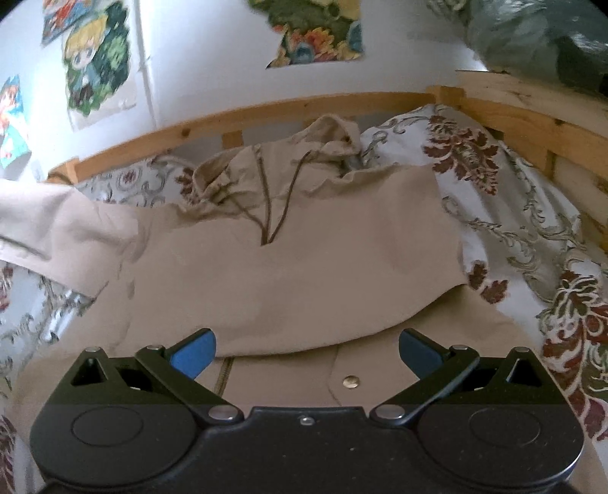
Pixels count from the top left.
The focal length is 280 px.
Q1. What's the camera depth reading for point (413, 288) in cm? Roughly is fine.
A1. approx. 29 centimeters

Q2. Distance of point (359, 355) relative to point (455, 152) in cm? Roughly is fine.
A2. approx. 37 centimeters

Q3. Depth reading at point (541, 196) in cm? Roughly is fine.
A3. approx. 31 centimeters

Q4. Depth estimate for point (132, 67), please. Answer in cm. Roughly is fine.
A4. approx. 51 centimeters

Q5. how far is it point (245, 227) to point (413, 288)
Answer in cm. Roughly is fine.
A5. approx. 27 centimeters

